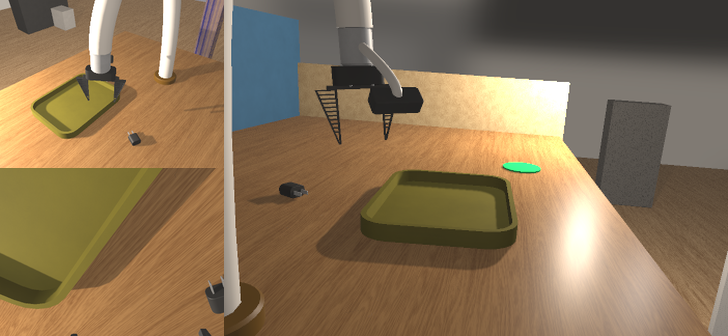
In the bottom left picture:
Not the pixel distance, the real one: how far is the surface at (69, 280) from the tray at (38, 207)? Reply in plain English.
About 7.2 cm, straight-line.
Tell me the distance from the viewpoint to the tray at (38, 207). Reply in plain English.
It's roughly 17.5 cm from the lens.
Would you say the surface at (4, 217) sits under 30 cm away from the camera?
Yes.
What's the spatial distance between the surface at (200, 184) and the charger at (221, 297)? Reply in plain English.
That's roughly 11.8 cm.
